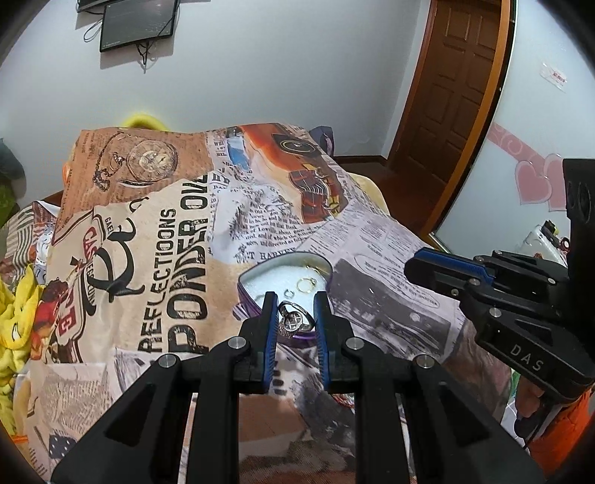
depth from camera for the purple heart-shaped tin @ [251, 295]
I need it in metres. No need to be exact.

0.22 m

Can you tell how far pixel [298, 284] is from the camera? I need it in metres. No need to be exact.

0.24 m

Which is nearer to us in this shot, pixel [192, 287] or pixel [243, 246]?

Pixel [192, 287]

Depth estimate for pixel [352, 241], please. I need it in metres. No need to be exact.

0.33 m

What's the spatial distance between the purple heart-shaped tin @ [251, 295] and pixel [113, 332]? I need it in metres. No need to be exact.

0.15 m

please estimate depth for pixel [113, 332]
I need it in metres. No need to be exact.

0.15 m

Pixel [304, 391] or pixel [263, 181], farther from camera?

Pixel [263, 181]

